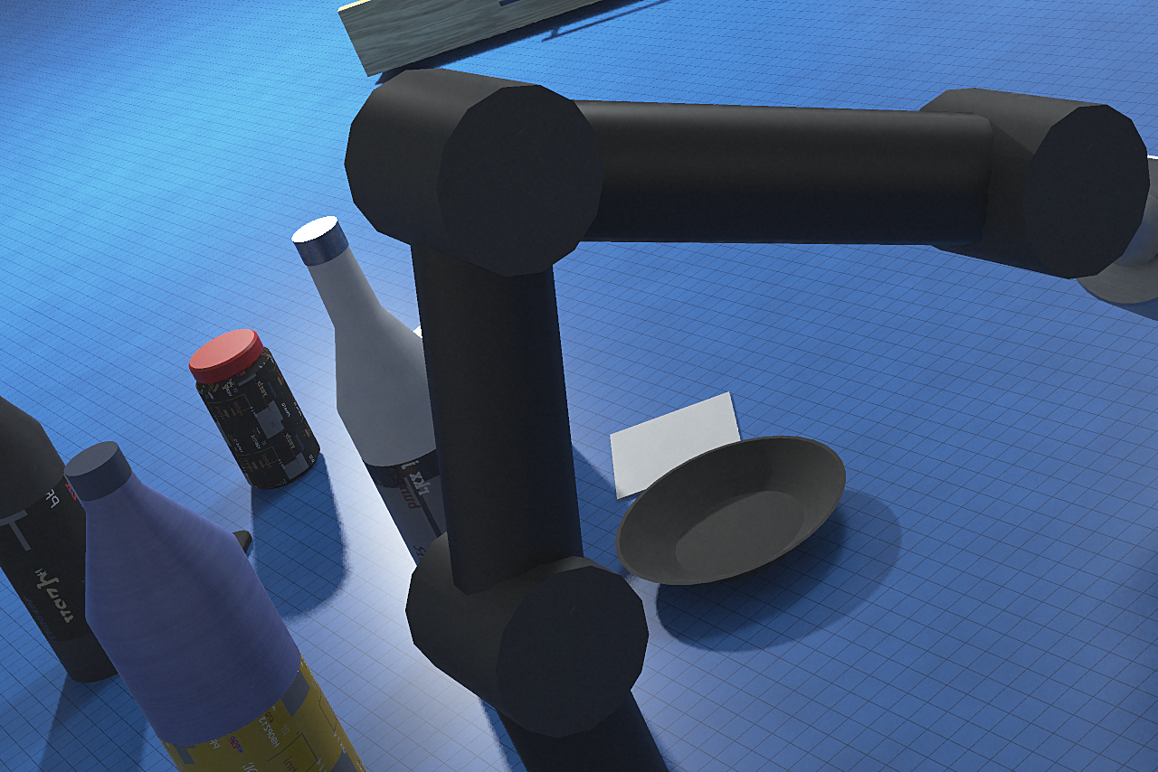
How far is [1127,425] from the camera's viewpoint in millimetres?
1255

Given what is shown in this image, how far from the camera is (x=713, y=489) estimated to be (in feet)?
4.457

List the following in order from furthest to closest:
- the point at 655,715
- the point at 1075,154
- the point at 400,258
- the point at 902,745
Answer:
the point at 400,258, the point at 655,715, the point at 902,745, the point at 1075,154

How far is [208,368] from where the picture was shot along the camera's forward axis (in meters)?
1.580

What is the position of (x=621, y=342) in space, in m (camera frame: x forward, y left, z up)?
(1.623, -0.035, 0.036)

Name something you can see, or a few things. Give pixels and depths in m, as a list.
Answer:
- bottle (197, 632): 1.022 m
- tile (669, 443): 1.449 m

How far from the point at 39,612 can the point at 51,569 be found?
1.67 inches

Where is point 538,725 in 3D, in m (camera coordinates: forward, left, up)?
(0.911, 0.018, -0.155)

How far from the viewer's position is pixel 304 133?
243.2 centimetres

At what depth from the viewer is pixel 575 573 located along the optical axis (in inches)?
35.58

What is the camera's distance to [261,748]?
105.6cm

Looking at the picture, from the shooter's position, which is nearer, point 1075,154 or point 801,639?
point 1075,154

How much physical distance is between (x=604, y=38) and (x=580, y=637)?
4.871 ft

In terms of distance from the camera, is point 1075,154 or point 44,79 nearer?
point 1075,154

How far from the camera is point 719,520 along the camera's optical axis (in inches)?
52.47

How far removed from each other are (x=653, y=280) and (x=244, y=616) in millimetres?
731

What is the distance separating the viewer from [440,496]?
125.9 cm

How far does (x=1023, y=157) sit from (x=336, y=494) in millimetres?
805
